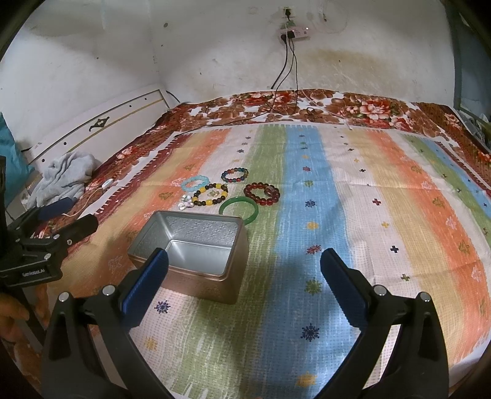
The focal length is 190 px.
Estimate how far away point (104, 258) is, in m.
0.28
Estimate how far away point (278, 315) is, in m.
0.19
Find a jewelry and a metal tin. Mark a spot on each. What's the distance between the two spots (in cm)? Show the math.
Jewelry: at (244, 171), depth ≈ 46.5 cm
Metal tin: at (207, 248), depth ≈ 28.7 cm
Offset across the image ≈ 15.9 cm
Depth offset = 46.5 - 28.7 = 17.8 cm
Total distance = √(offset across the image² + depth offset²) = √(15.9² + 17.8²) = 23.9 cm
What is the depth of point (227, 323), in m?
0.19
